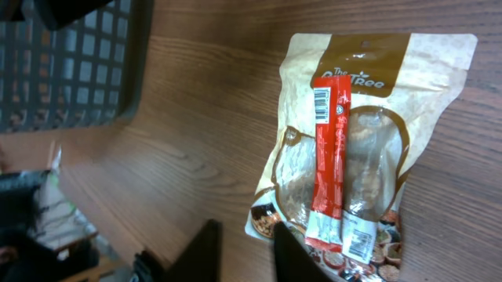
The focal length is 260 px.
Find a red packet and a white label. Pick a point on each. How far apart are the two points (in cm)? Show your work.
Red packet: pixel (332, 87), depth ≈ 22.1 cm
White label: pixel (358, 228), depth ≈ 21.7 cm
Offset in the image plane ≈ 12.3 cm
Depth offset = 22.1 - 21.7 = 0.4 cm
Total distance = sqrt(offset in the image plane^2 + depth offset^2) = sqrt(12.3^2 + 0.4^2) = 12.3 cm
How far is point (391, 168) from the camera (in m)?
0.212
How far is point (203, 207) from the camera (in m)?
0.357
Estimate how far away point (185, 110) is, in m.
0.370
